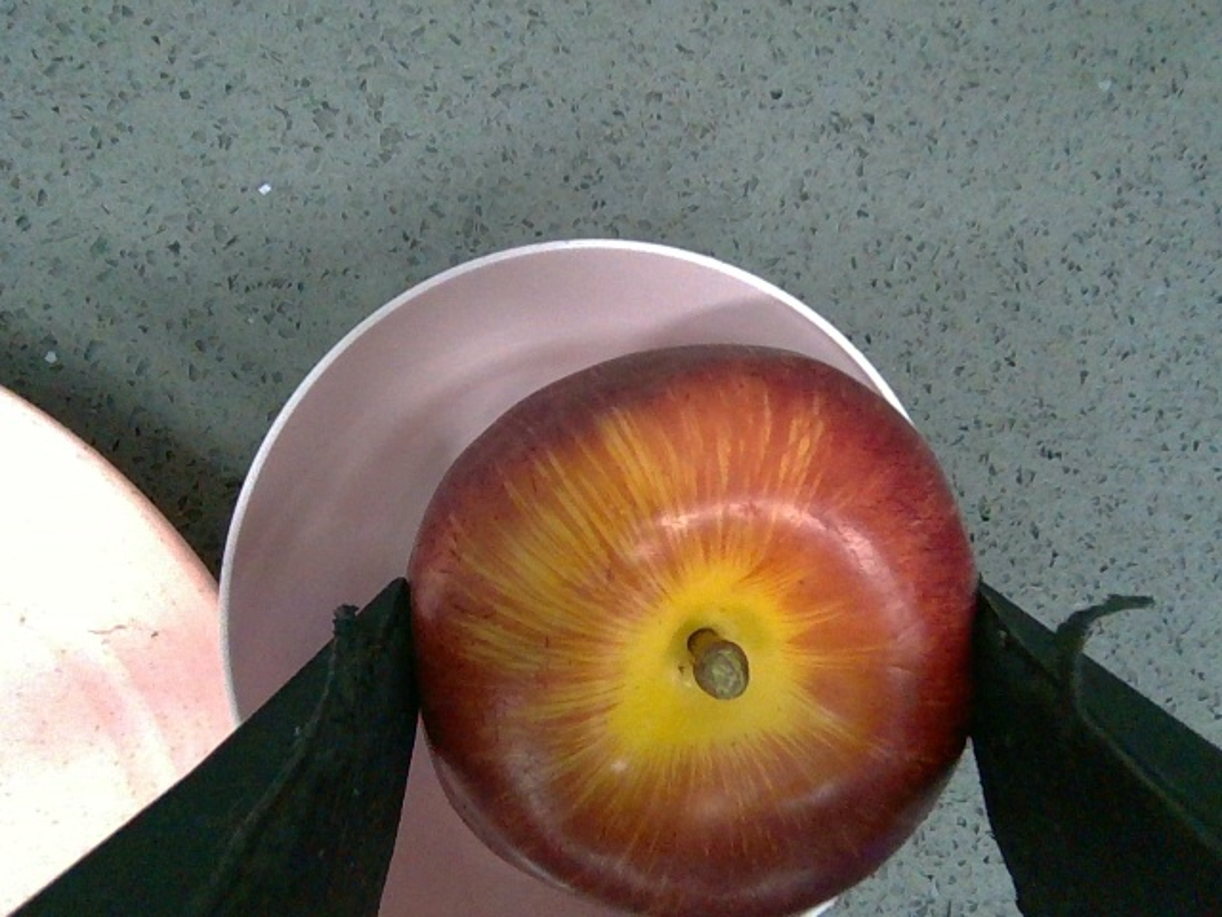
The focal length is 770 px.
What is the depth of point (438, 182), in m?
0.172
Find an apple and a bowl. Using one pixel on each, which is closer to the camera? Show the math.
Apple: at (694, 572), depth ≈ 8.3 cm
Bowl: at (358, 449), depth ≈ 13.0 cm
Comparison: 8.3 < 13.0
Closer: apple
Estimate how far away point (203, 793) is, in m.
0.063
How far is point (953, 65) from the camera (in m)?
0.197
